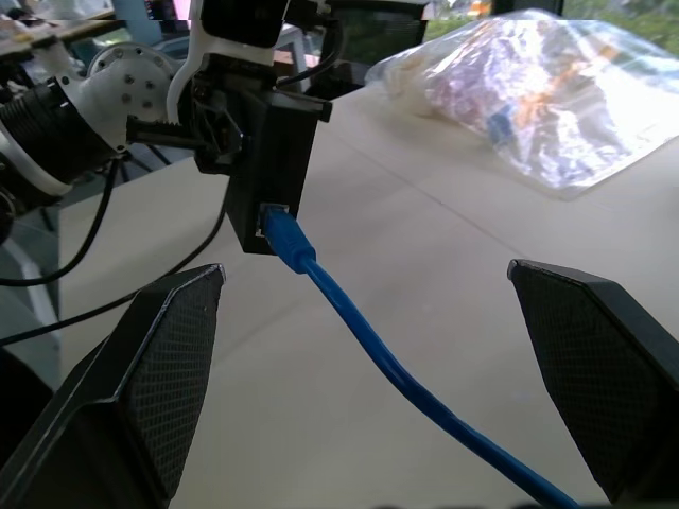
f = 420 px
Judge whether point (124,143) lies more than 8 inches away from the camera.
yes
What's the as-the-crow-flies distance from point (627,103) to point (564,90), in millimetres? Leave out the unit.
64
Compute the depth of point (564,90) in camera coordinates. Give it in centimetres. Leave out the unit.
47
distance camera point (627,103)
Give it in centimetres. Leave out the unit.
45
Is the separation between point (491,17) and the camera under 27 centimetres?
no
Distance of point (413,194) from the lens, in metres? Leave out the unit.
0.44
